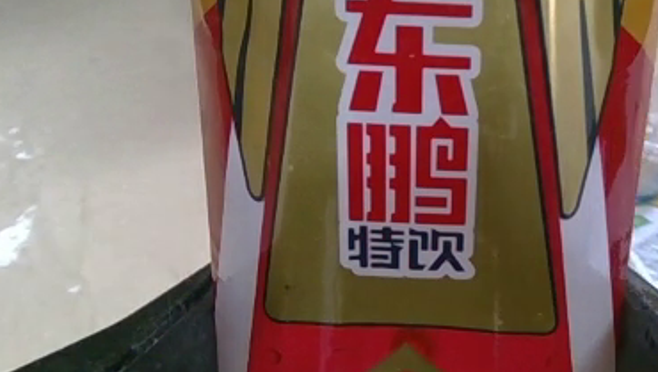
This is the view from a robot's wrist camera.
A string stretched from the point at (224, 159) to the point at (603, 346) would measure 5.9 centimetres.
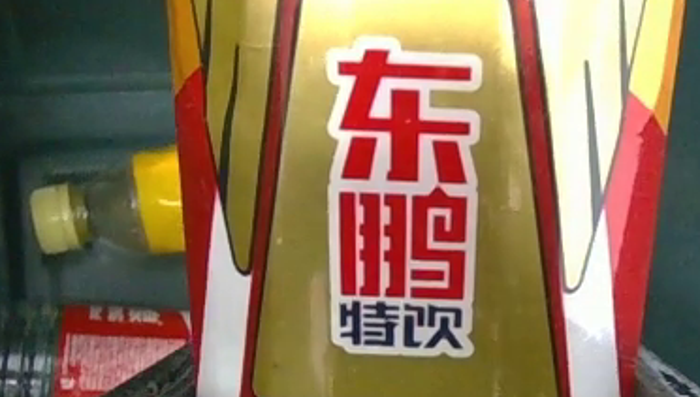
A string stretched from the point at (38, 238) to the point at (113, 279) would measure 3.9 centimetres.
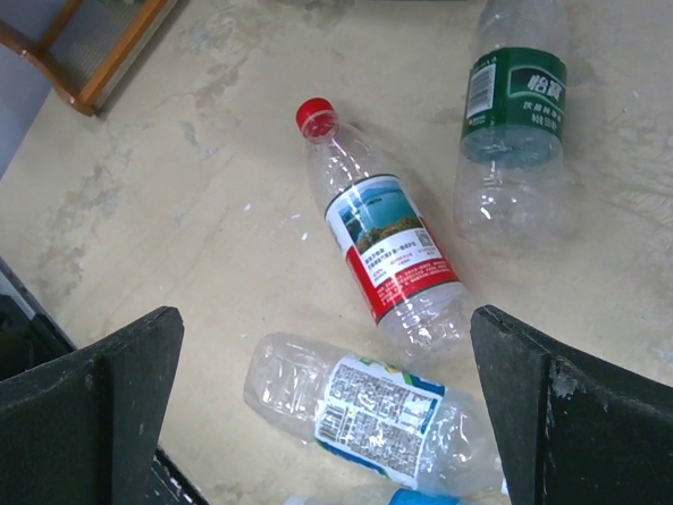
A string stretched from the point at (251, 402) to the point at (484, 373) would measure 23.5 centimetres.
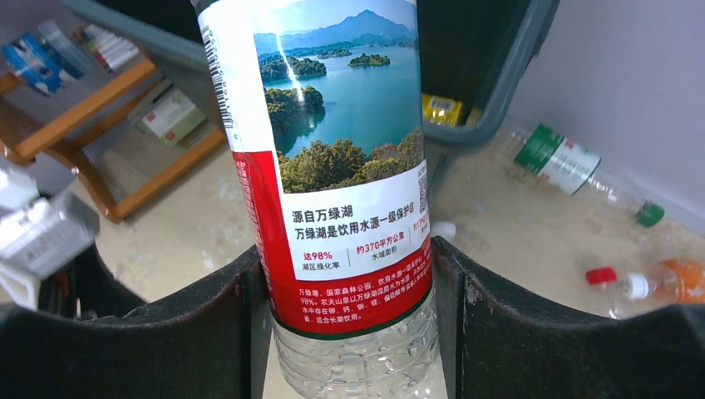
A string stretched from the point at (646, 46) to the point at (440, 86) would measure 24.0 centimetres.
